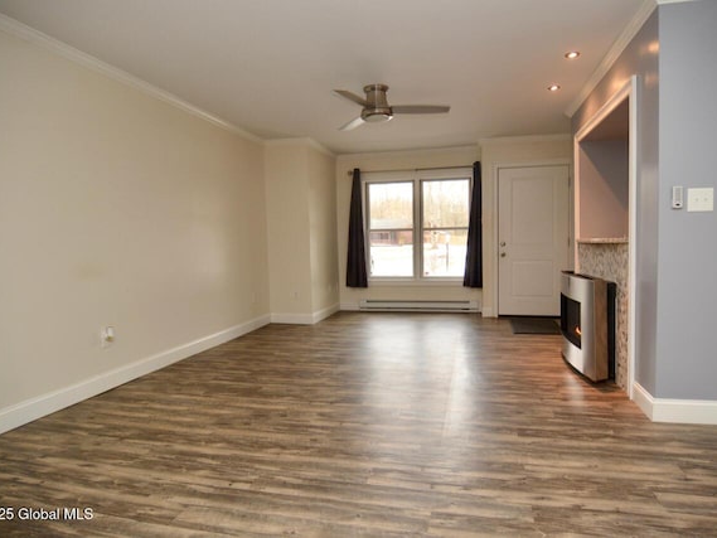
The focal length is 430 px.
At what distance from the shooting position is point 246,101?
419cm

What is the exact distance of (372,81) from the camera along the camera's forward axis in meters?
3.71

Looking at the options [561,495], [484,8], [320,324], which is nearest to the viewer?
[561,495]

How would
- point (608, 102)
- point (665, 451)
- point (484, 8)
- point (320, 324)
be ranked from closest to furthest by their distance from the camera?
point (665, 451)
point (484, 8)
point (608, 102)
point (320, 324)

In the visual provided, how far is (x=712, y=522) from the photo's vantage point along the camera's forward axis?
5.15 ft

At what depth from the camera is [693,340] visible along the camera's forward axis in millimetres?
2404

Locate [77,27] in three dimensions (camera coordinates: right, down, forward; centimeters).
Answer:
(-177, -152, 275)

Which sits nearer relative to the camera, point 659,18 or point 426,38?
point 659,18

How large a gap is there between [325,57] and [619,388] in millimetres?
3250

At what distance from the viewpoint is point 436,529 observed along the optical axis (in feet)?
5.22

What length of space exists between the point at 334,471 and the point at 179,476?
73 cm

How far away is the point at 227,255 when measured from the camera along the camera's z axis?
4962 millimetres

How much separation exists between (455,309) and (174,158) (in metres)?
4.38

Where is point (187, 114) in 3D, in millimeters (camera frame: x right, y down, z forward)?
(-1683, -1524, 4264)

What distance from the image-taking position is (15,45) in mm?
2707

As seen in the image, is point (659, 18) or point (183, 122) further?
point (183, 122)

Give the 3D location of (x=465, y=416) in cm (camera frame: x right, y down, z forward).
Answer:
(66, 91, 264)

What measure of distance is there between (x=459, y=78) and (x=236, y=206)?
2.90m

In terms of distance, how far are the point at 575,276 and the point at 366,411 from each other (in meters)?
2.14

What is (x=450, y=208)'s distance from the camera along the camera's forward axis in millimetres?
6622

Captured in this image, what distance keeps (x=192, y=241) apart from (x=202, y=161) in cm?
86

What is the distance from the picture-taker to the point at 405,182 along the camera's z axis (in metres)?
6.74

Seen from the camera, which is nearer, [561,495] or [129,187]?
[561,495]
